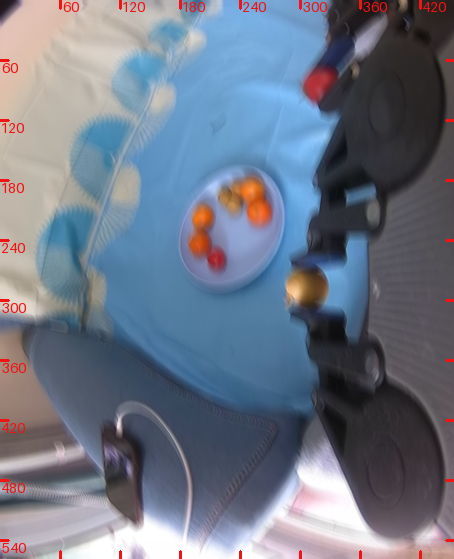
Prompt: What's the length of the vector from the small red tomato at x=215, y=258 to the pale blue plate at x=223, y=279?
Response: approx. 0.033 m

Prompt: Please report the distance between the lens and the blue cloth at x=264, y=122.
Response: approx. 0.395 m

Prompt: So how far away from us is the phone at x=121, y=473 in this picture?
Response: approx. 0.248 m

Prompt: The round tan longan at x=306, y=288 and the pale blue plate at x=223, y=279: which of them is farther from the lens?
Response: the pale blue plate

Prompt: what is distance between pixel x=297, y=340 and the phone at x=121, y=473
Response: approx. 0.297 m

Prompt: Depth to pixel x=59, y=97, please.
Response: approx. 0.444 m

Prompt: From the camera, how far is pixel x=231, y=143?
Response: approx. 0.430 m

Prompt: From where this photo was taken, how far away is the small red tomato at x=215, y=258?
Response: approx. 0.387 m

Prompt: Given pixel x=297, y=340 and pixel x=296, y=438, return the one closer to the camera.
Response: pixel x=296, y=438

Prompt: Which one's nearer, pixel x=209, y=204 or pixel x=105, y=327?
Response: pixel x=209, y=204

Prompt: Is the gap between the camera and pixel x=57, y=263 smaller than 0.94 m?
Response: yes

